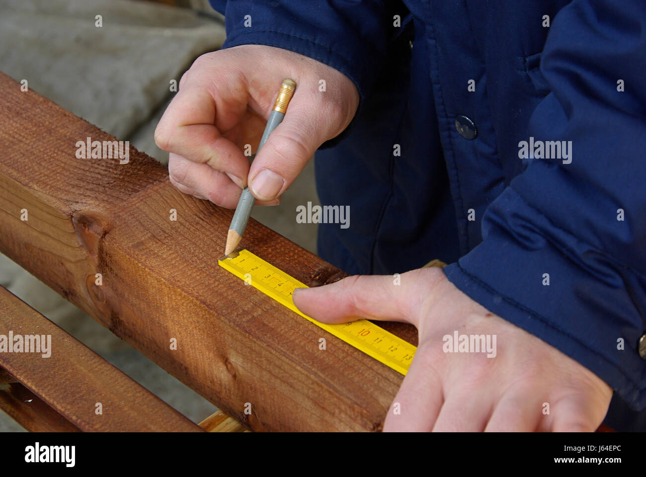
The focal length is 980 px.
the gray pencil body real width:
8mm.
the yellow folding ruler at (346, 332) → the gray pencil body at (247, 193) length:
118mm.
